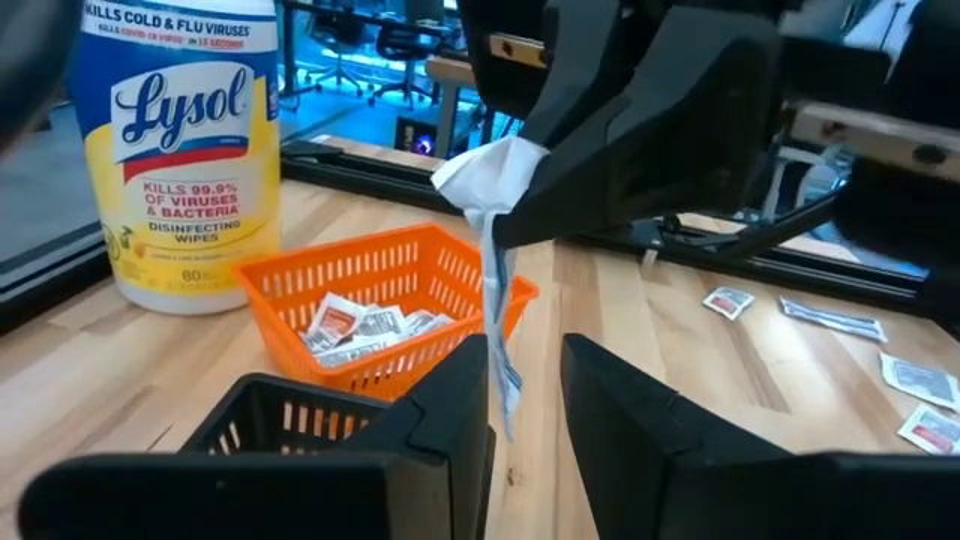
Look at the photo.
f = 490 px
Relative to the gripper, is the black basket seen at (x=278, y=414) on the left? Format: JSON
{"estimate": true}
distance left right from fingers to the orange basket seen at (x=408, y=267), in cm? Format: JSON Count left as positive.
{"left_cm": 6.8}
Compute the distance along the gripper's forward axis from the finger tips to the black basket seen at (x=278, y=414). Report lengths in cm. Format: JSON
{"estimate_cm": 8.4}
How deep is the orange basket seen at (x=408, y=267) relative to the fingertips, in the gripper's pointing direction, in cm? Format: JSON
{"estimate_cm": 25.6}
